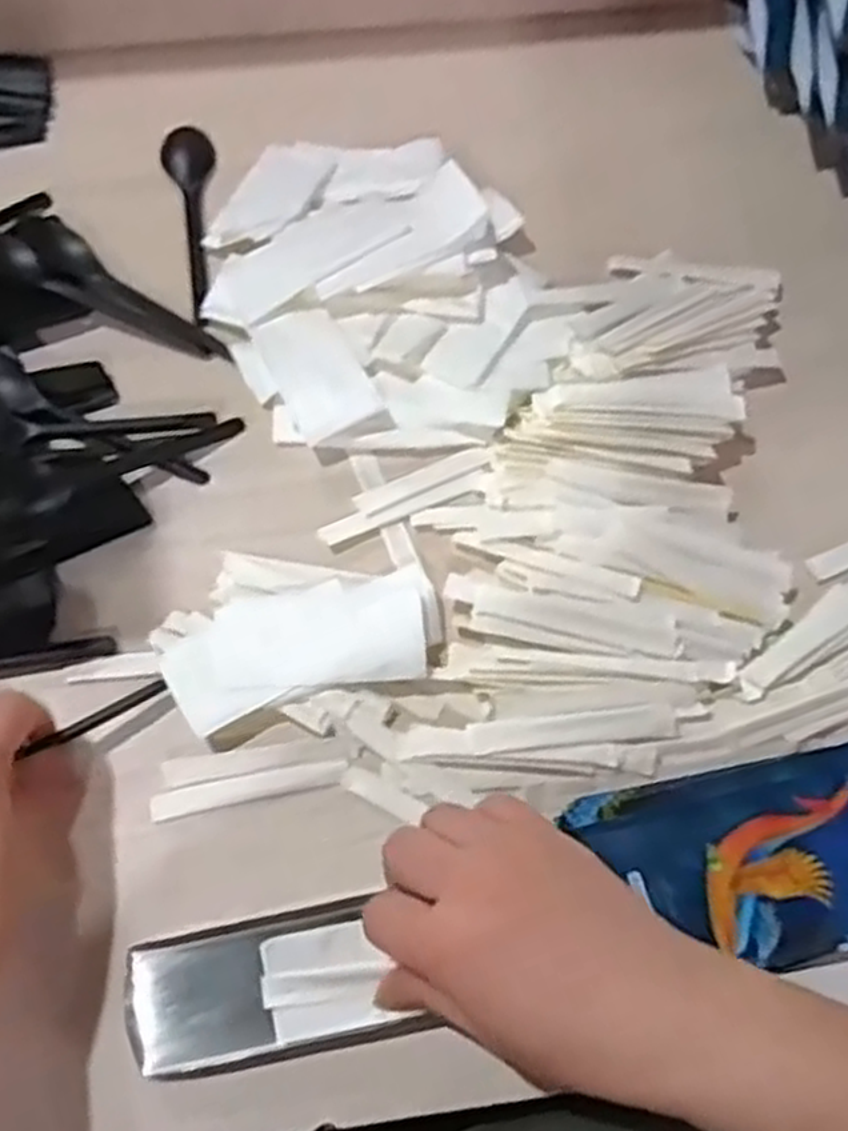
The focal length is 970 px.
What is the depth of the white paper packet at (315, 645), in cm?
46.0
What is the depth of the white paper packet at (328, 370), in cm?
50.8
